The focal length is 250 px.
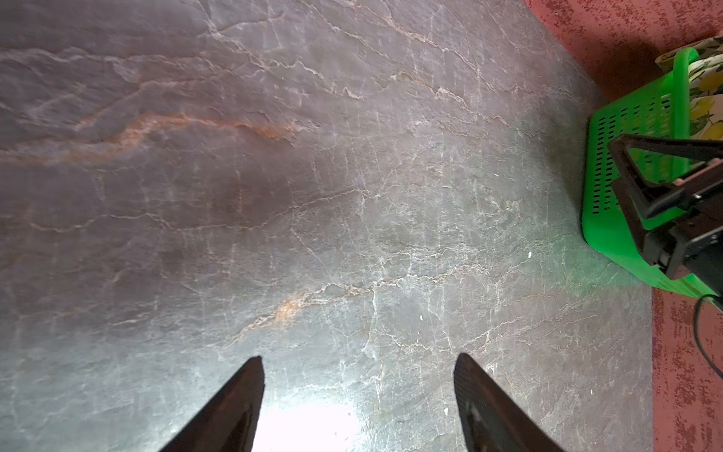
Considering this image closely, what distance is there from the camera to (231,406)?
0.234ft

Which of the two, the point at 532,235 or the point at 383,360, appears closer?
the point at 383,360

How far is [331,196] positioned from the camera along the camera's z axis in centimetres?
17.0

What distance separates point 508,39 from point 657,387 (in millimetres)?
669

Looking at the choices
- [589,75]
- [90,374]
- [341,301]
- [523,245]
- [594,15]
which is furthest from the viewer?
[589,75]

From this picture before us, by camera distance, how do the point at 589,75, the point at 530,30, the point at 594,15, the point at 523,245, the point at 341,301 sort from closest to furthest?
the point at 341,301
the point at 523,245
the point at 530,30
the point at 594,15
the point at 589,75

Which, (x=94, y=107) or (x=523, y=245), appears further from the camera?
(x=523, y=245)

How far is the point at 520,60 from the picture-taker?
296 millimetres

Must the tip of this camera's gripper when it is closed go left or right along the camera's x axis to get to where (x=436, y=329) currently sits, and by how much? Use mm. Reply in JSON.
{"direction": "right", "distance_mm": 65}

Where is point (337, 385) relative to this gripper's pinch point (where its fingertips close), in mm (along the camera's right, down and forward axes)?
(-13, 47, 72)

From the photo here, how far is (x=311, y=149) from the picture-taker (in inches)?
6.47

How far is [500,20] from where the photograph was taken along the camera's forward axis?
27.8 cm

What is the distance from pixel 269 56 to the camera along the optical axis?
0.154 meters

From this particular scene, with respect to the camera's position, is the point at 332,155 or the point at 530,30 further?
the point at 530,30

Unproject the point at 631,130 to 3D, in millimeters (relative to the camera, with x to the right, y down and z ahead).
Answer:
(357, -115, 333)

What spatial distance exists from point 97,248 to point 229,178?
0.062 metres

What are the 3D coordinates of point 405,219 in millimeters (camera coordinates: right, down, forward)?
(37, -4, 200)

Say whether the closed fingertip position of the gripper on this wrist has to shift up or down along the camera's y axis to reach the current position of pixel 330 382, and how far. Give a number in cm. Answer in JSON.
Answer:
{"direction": "down", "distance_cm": 4.4}

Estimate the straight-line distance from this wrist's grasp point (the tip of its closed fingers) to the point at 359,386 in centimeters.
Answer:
9.5

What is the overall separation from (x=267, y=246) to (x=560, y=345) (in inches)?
14.42

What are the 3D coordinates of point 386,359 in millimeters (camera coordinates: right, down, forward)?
(20, 92, 185)

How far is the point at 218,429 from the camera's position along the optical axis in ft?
0.214

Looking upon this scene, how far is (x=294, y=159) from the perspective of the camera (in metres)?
0.158

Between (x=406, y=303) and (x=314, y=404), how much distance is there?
8.9 cm

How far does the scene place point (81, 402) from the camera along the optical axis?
108 millimetres

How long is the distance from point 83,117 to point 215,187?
57mm

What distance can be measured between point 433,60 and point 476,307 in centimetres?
21.2
